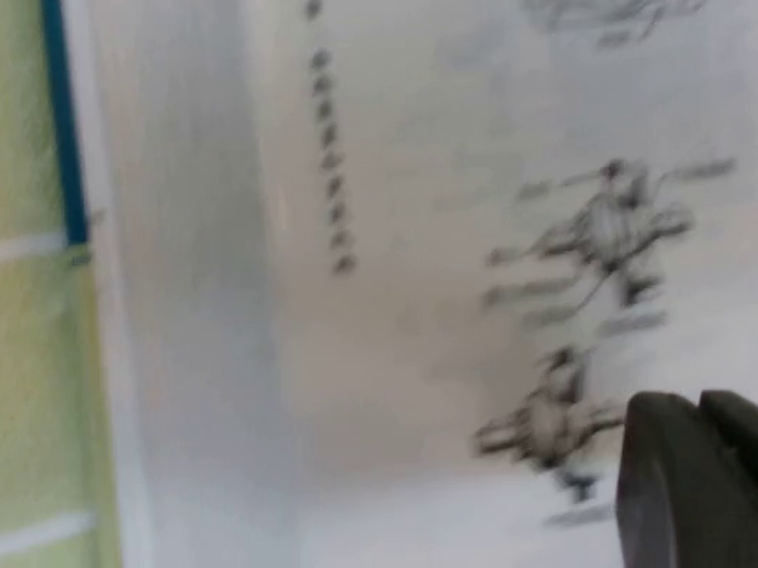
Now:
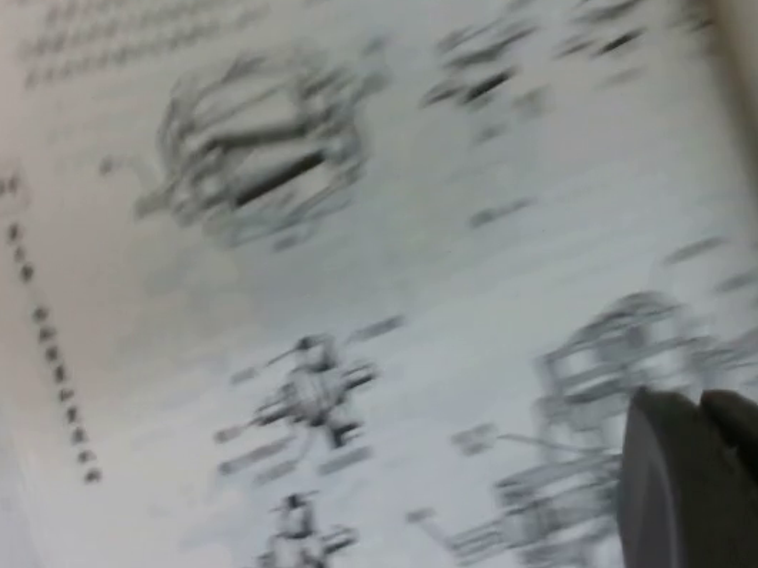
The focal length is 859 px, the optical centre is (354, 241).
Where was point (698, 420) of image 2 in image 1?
on the gripper
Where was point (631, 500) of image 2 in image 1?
on the gripper
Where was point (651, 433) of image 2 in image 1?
on the gripper
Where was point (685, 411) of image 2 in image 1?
on the gripper
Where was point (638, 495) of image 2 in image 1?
on the gripper
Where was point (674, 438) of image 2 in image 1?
on the gripper
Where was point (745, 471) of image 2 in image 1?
on the gripper
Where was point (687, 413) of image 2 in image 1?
on the gripper
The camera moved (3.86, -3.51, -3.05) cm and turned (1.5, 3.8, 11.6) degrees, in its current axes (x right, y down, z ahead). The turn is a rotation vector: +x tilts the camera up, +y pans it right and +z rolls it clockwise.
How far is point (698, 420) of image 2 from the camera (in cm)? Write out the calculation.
Match in image 1: it moves with the camera, so can't triangulate
Depth by eye ≈ 10.1 cm
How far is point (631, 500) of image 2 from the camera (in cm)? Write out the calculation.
Match in image 1: it moves with the camera, so can't triangulate
Depth by eye ≈ 11.0 cm
